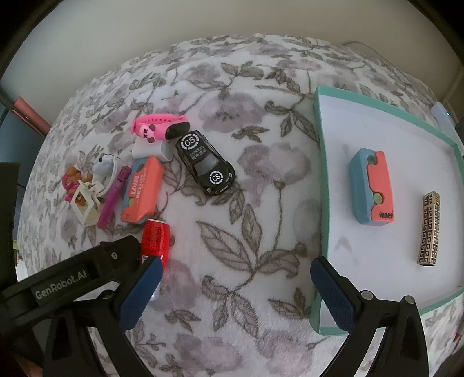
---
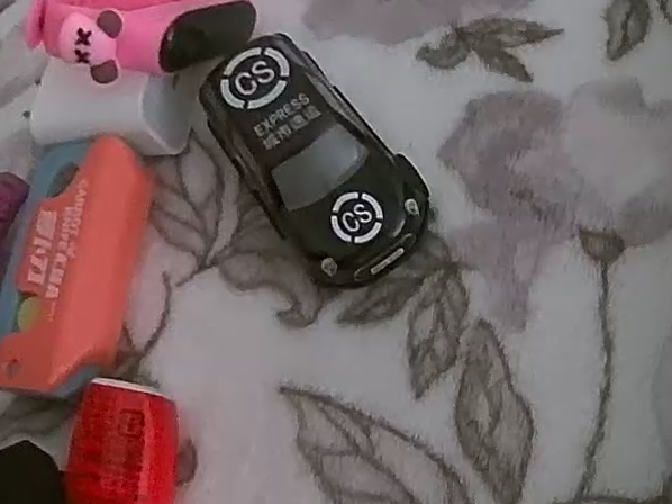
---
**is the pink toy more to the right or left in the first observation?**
Left

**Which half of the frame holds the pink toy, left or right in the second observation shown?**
Left

